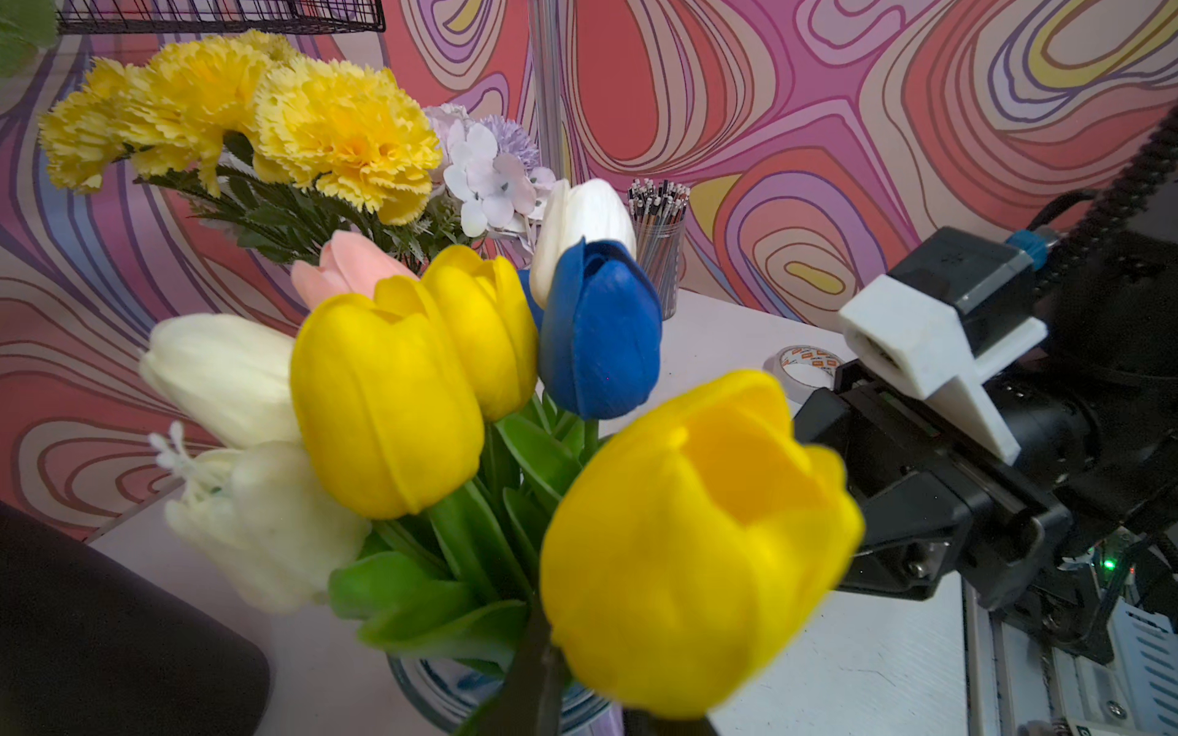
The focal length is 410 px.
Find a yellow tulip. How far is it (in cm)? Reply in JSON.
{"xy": [386, 407], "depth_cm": 7.4}
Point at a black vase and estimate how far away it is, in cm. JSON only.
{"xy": [116, 663], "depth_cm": 21.1}
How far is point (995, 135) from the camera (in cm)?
47.8
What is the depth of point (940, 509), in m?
0.16
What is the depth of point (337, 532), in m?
0.10
